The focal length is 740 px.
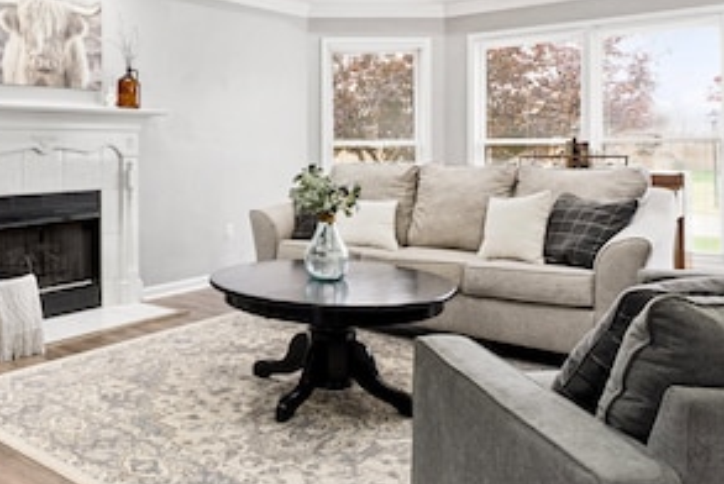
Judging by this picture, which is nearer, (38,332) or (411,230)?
(38,332)

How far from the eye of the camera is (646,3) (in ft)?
20.0

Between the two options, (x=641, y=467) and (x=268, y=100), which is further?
(x=268, y=100)

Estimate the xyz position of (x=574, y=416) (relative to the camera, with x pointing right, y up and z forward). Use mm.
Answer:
(395, -333, 1634)

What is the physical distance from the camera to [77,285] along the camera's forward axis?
4568 mm

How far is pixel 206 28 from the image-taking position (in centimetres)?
549

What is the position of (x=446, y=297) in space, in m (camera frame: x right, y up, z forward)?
(0.30, -0.21, 3.14)

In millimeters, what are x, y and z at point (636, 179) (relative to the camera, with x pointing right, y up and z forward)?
(1483, 384, 4600)

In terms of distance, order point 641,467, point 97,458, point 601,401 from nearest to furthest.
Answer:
point 641,467 → point 601,401 → point 97,458

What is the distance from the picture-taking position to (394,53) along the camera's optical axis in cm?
686

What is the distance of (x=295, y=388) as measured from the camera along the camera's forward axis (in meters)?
3.16

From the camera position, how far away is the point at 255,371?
3.49m

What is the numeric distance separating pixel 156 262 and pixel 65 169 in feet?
3.70

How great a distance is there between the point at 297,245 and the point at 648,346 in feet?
10.8

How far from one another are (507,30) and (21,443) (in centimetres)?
532

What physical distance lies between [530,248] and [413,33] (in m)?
3.09

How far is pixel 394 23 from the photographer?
6.77m

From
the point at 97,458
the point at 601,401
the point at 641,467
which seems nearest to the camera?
the point at 641,467

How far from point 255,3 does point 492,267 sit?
3105 mm

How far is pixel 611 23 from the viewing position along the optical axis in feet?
20.4

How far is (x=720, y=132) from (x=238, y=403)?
4.43m

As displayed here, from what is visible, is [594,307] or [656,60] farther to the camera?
[656,60]

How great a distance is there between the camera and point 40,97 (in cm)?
426
